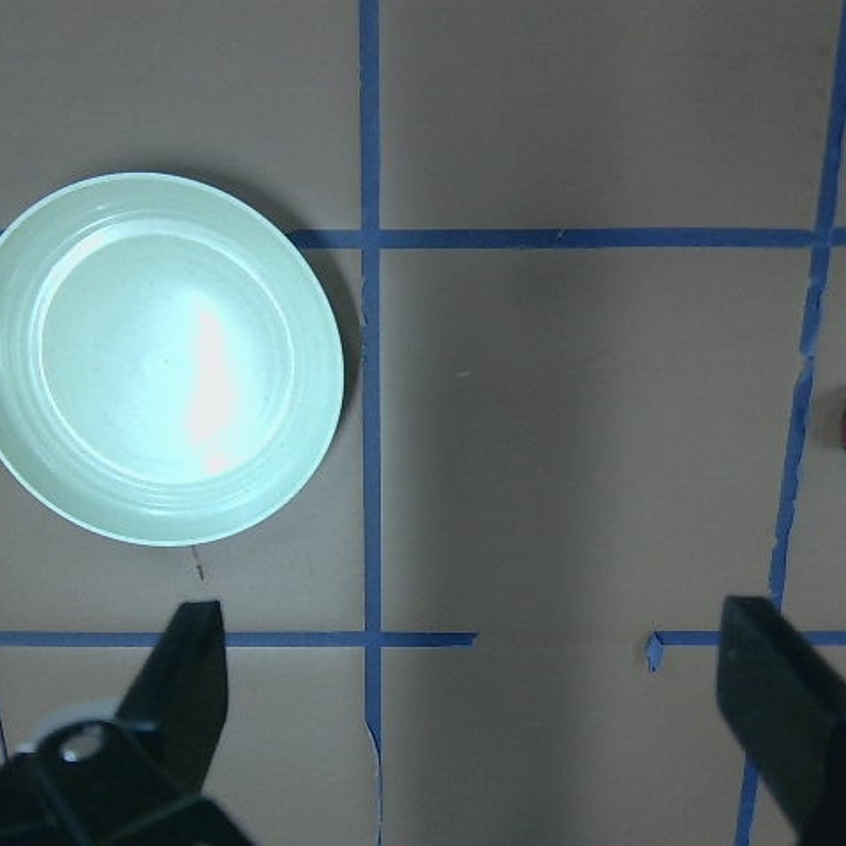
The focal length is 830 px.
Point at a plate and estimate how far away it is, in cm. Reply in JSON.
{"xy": [152, 344], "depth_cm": 44.5}
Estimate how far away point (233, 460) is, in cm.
45.9
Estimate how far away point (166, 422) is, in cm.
45.5
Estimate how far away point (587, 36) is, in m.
0.407
